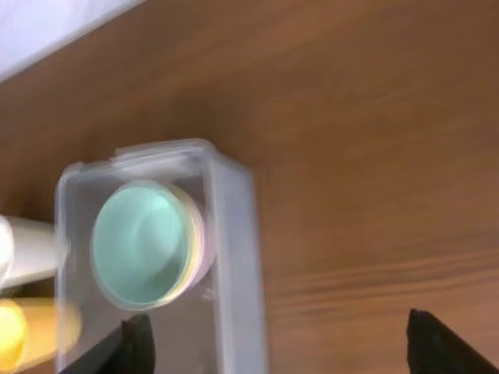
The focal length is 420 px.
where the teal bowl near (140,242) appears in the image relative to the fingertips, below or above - above
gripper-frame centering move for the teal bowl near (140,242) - left by 14.5 centimetres, then down by 18.0 centimetres
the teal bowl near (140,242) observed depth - 46.0 centimetres
